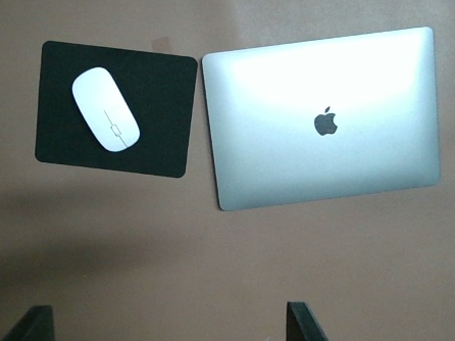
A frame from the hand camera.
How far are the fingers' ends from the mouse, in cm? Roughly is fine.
38 centimeters
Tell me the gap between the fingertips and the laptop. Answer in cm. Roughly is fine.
42 centimeters
